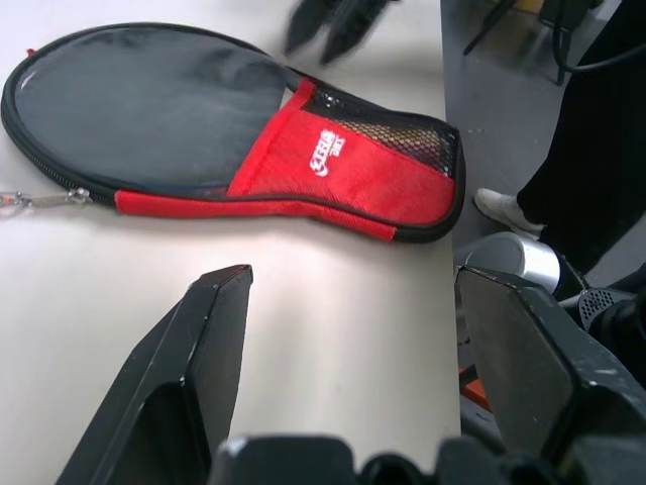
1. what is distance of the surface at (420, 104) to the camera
That's 29.2 cm.
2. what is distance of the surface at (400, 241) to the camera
That's 20.9 cm.
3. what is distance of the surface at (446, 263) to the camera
That's 21.7 cm.
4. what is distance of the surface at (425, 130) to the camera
That's 25.0 cm.
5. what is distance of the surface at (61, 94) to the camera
That's 21.2 cm.
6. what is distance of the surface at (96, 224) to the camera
That's 18.3 cm.
